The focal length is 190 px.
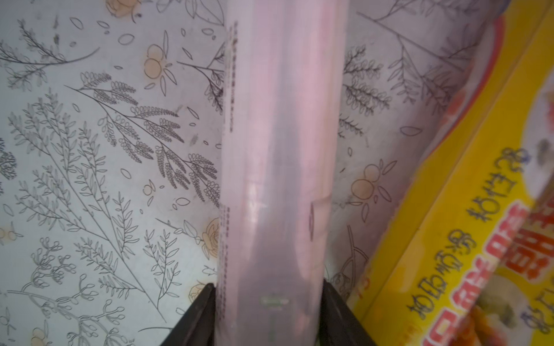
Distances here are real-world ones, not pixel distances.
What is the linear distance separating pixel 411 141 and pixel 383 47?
0.049 m

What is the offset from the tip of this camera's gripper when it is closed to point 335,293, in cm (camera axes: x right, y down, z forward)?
(2.8, -0.5, -1.2)

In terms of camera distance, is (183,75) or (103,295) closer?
(183,75)

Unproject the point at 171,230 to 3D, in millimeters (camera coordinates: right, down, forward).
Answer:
(-62, 30, 121)

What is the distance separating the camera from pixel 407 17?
97 millimetres

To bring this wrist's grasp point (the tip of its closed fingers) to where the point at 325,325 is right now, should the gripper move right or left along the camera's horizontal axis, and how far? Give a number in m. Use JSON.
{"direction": "right", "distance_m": 0.023}

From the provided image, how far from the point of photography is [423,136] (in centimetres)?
10.4

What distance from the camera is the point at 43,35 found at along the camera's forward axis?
113mm

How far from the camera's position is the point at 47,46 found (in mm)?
113

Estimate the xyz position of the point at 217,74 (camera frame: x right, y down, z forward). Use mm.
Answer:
(-30, -55, 108)

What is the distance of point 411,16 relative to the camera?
97 mm

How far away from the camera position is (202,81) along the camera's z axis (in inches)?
4.30

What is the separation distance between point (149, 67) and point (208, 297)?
118 mm

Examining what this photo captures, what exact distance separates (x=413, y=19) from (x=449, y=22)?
1.7cm

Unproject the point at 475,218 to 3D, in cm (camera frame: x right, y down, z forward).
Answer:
(6.9, 1.2, 6.5)

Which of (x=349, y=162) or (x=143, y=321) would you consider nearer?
(x=349, y=162)

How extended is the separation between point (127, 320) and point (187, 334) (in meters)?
0.108

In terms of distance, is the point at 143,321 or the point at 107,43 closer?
the point at 107,43

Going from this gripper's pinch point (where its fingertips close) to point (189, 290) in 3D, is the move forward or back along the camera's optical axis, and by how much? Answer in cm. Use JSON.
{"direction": "forward", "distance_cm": 3.0}

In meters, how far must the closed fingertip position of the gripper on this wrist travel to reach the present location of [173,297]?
0.074

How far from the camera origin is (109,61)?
11.2 cm

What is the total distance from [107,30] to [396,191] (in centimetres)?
18.4

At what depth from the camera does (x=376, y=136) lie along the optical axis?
0.105 m

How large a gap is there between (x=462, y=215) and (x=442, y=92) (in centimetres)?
6.8

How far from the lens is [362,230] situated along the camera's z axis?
0.112m
